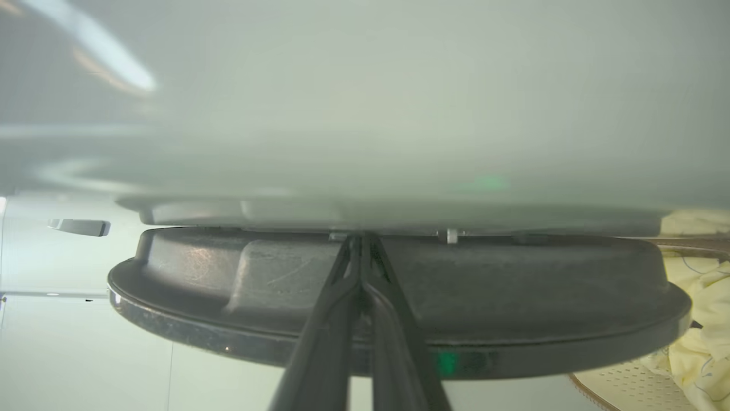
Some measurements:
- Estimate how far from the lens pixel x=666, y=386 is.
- 0.344 meters
